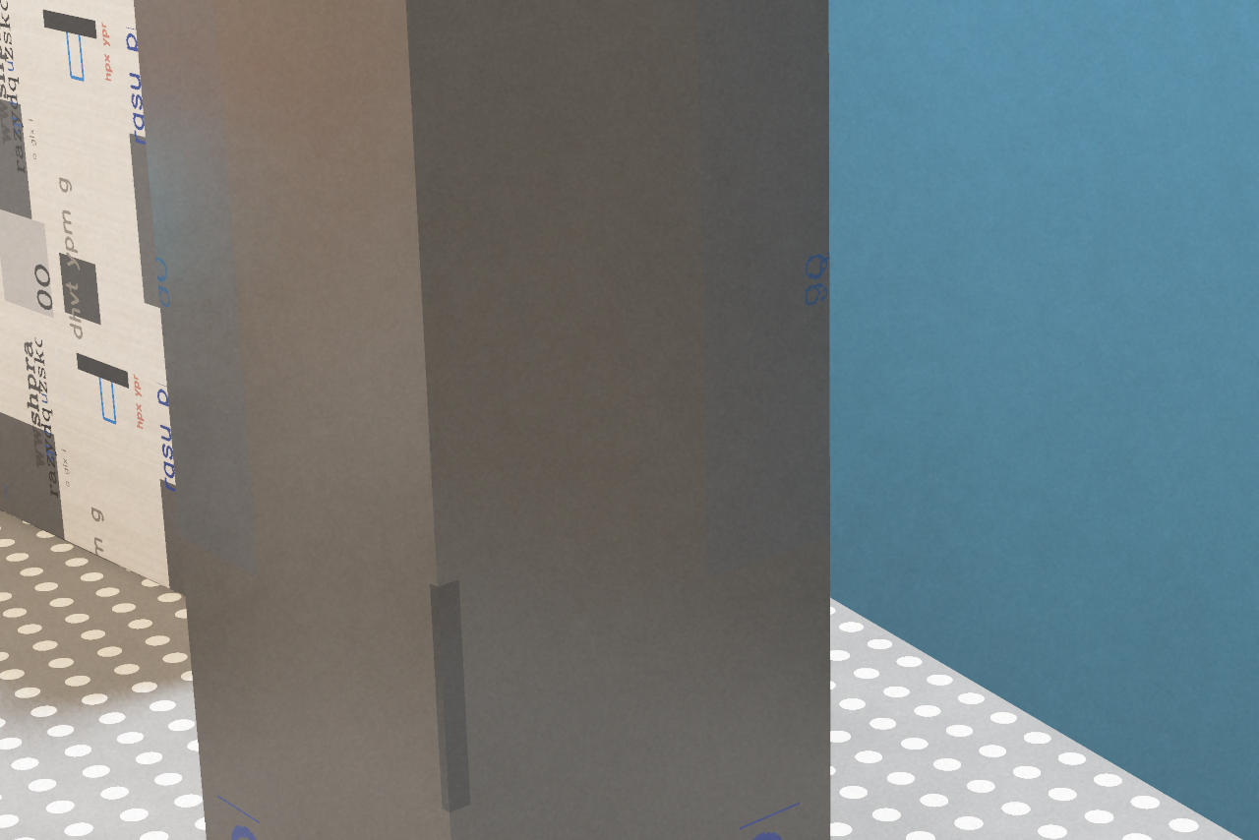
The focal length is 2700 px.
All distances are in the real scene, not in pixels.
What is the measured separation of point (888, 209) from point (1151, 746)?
17.8 cm

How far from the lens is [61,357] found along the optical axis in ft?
1.99

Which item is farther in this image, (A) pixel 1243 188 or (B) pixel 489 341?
(A) pixel 1243 188

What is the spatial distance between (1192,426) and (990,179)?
100 millimetres

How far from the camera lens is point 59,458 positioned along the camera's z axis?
2.026 ft

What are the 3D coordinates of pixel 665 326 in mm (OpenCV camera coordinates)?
(5, -13, 374)

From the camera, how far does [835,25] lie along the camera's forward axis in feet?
2.66

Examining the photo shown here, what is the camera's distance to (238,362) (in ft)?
1.27

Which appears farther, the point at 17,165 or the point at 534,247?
the point at 17,165

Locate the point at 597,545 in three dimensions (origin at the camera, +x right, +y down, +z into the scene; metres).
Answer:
(-0.004, 0.017, 0.376)

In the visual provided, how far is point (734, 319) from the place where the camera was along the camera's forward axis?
0.38m

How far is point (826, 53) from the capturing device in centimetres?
38.2

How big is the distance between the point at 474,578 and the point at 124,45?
231 millimetres

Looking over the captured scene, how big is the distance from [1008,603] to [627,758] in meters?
0.41

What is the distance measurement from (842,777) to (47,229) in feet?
0.73

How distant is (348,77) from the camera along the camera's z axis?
1.140 ft

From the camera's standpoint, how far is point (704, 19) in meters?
0.37

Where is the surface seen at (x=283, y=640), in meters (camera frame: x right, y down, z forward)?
(-0.051, 0.032, 0.395)

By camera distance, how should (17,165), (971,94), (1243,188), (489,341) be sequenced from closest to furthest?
(489,341)
(17,165)
(1243,188)
(971,94)

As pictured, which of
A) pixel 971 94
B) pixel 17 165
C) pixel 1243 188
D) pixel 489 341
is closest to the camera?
pixel 489 341

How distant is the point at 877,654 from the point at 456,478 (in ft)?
0.70

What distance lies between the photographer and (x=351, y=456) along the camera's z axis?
0.37 m
